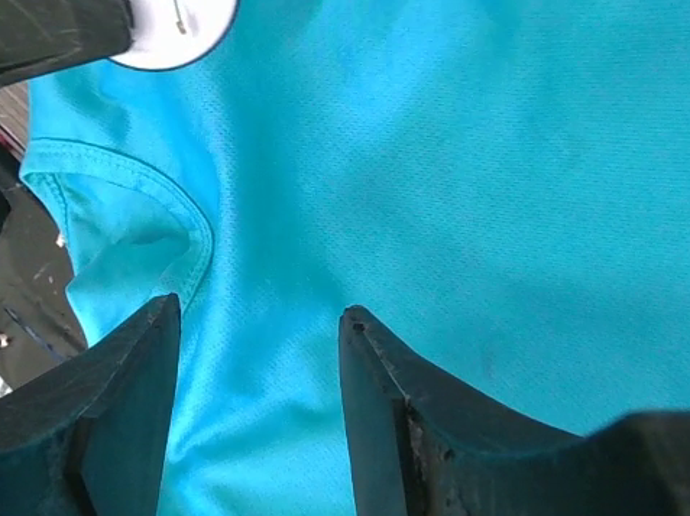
- In which direction and by how much should the end effector translate sideways to align with the fabric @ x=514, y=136?
- 7.5 cm right
- How far is it, along the gripper's heading, from the fingertips to the fabric?
- 6.0 cm
